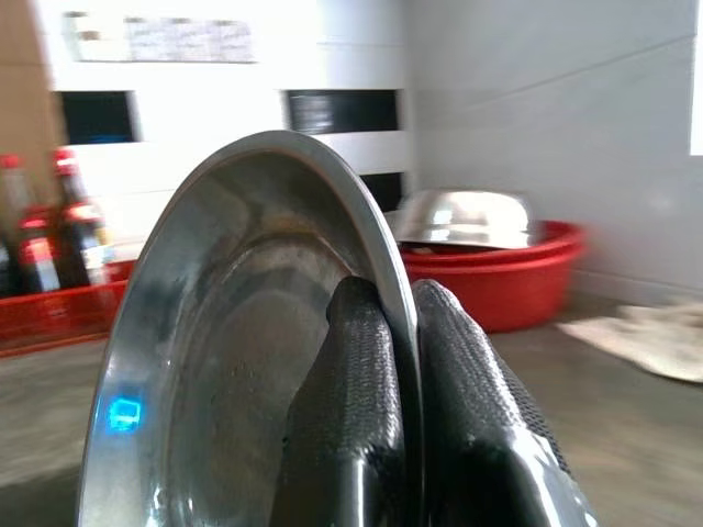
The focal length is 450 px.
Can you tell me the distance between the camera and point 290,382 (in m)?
0.148

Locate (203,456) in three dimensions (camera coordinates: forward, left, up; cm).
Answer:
(18.1, 6.0, -8.0)

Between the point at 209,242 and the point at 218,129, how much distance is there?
80.1cm

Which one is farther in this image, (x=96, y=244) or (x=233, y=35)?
(x=233, y=35)

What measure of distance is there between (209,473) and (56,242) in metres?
0.641

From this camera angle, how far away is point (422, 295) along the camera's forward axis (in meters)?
0.085

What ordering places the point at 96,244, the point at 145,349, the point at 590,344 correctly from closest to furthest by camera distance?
1. the point at 145,349
2. the point at 590,344
3. the point at 96,244

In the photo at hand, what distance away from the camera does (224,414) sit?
176 millimetres

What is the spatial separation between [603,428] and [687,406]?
0.078 metres

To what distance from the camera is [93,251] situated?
0.670 m

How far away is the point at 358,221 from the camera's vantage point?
0.306 feet

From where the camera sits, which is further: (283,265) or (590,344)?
(590,344)

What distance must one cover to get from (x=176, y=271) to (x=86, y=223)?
56.5 cm

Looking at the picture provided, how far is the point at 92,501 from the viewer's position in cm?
17.7

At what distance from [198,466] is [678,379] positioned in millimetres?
414

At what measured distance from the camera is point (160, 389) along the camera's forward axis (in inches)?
8.04

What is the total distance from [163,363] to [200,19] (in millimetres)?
881

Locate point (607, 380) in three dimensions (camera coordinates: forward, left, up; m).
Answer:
(0.410, -0.235, -0.112)

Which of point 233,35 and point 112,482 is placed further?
point 233,35

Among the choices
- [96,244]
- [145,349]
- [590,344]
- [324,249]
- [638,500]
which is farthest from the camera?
[96,244]

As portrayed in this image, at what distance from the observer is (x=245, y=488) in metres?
0.157

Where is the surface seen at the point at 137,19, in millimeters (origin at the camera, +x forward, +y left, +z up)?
(848, 407, 455)

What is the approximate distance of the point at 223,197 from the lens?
0.561 ft
